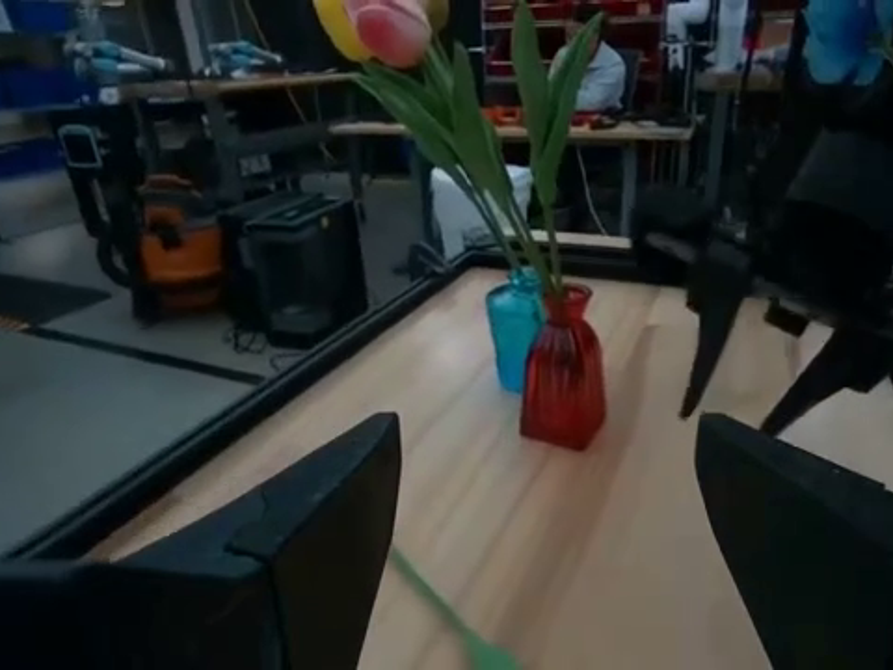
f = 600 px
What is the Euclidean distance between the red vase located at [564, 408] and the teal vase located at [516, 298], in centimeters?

10.4 centimeters.

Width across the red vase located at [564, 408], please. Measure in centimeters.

5.3 centimeters.

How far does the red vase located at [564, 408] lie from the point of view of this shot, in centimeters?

42.5 centimeters.

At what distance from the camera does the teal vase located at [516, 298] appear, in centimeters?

48.1 centimeters.

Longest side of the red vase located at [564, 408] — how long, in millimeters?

115 millimeters.

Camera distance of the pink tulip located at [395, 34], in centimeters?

30.6 centimeters.

